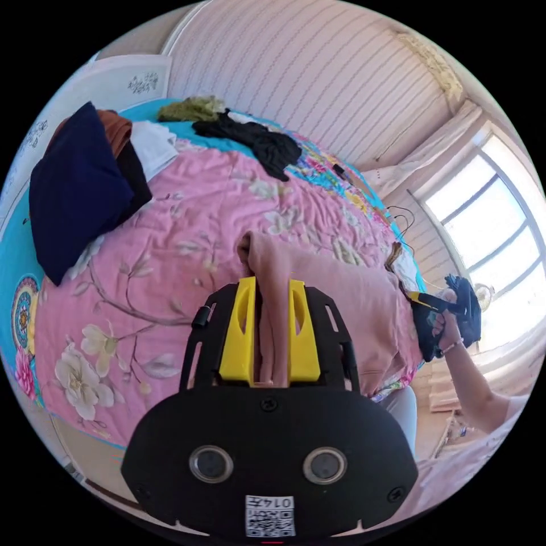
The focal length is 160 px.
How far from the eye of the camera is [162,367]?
6.40 inches

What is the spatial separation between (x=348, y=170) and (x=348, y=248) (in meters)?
1.195

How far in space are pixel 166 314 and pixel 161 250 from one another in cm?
11.2

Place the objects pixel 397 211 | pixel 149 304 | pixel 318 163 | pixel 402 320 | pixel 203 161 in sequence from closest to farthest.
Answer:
pixel 149 304 < pixel 203 161 < pixel 402 320 < pixel 318 163 < pixel 397 211

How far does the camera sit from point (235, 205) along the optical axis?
0.347m

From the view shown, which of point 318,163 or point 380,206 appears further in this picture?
point 380,206

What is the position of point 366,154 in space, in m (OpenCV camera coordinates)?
(1.042, -1.415, 1.314)

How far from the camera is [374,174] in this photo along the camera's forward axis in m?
1.382

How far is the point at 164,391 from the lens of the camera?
150 millimetres

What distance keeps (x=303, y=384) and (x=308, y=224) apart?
18.22 inches

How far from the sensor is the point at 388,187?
1475 millimetres

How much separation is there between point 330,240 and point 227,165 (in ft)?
1.312

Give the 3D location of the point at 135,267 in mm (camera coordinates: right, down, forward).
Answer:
(-220, -19, 194)

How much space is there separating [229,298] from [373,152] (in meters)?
2.198

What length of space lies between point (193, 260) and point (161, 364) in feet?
0.548

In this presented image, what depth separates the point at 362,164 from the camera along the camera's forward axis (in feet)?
4.718

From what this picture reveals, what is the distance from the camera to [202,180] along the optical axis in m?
0.333

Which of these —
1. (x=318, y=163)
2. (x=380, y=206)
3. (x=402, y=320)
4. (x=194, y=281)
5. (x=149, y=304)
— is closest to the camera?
(x=149, y=304)

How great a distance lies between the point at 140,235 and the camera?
219 mm

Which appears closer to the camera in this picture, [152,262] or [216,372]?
[216,372]

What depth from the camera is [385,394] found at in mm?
347

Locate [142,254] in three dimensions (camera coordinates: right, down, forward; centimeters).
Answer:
(-21.9, -4.0, 20.9)
